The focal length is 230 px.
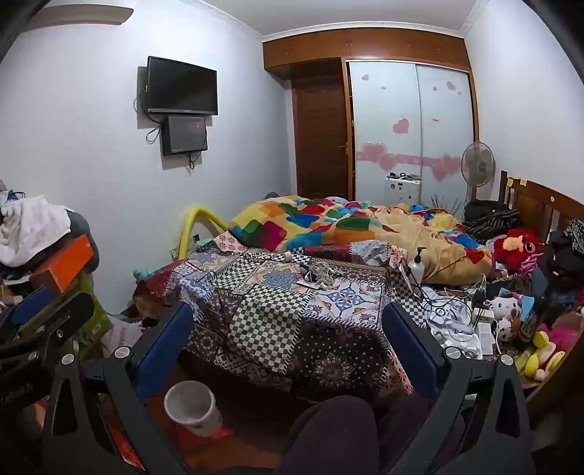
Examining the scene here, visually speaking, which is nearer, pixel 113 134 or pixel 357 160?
pixel 113 134

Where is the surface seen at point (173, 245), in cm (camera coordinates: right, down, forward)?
(-83.5, 2.6, 153.8)

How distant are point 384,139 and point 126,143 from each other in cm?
237.9

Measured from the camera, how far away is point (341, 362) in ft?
1.637

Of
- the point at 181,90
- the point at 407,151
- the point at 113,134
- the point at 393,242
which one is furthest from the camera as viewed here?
the point at 407,151

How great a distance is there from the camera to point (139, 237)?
1258mm

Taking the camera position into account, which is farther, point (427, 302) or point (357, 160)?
point (357, 160)

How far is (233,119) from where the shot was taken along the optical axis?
196.5cm

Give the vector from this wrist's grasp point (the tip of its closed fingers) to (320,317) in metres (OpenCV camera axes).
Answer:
(0.094, 0.164, 0.442)

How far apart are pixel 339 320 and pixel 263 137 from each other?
2.474 m

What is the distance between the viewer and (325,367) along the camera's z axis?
50.6cm

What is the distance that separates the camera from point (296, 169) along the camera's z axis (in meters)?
3.308

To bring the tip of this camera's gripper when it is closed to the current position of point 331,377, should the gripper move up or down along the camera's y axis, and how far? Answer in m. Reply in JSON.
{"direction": "down", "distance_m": 0.310}

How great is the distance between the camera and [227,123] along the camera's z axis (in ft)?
6.196

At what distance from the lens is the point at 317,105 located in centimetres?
278.2

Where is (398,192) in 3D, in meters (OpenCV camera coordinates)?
(1.091, -0.477, 1.931)

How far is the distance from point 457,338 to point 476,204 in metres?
1.196

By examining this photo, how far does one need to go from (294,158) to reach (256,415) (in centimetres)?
321.8

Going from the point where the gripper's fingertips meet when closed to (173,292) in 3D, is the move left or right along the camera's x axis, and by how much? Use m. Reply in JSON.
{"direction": "left", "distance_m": 0.380}

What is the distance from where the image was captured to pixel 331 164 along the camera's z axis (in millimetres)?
3055

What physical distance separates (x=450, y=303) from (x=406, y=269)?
223 millimetres

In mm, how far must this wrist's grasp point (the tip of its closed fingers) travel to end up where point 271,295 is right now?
568

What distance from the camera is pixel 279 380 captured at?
0.539m

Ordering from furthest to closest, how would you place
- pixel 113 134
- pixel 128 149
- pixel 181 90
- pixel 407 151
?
pixel 407 151 → pixel 181 90 → pixel 128 149 → pixel 113 134

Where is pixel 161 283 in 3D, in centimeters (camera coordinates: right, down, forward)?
(-45.9, 15.4, 73.6)

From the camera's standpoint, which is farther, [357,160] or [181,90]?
[357,160]

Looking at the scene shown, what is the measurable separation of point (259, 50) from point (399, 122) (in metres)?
1.924
